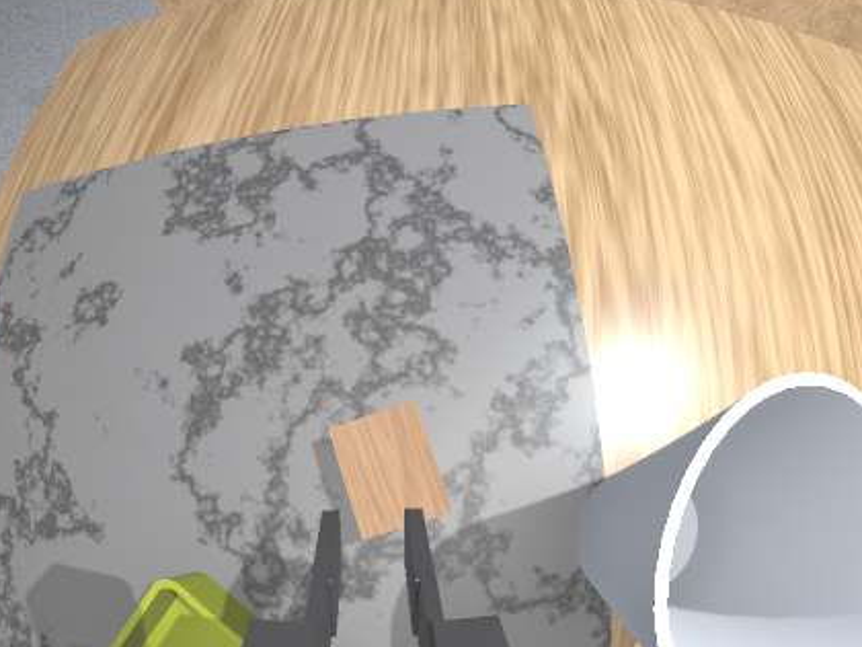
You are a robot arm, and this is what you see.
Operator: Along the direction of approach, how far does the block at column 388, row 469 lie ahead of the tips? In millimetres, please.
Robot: 44
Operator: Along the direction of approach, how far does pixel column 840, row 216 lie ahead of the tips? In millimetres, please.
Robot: 79
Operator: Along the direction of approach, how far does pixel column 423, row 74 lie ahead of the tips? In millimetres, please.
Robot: 170
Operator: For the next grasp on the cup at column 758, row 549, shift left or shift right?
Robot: right
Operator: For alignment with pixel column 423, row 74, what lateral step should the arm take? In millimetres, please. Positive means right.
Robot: +34
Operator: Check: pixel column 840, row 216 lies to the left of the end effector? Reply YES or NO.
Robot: NO
